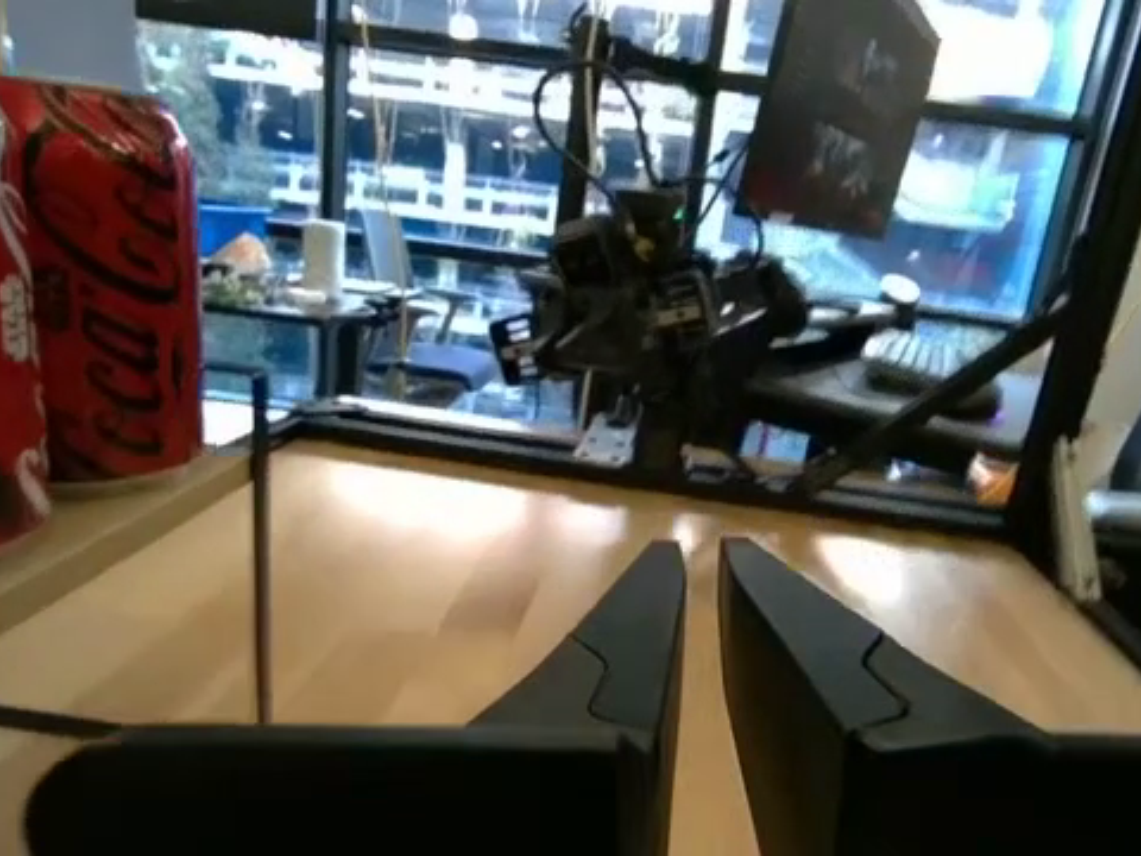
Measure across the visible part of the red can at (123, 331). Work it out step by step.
Actual size ≈ 11.5 cm
Endpoints: (83, 85), (147, 477)
Apparent size = √((147 - 83)² + (477 - 85)²) = 397 px
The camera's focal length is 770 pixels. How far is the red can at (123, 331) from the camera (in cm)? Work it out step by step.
Distance = focal length · actual size / apparent size = 770 · 11.5 / 397 = 22.3 cm
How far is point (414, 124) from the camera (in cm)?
328.6
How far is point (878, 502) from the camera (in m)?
0.762
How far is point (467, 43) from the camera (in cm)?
320.8
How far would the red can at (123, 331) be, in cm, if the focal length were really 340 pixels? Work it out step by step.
Distance = focal length · actual size / apparent size = 340 · 11.5 / 397 = 9.8 cm
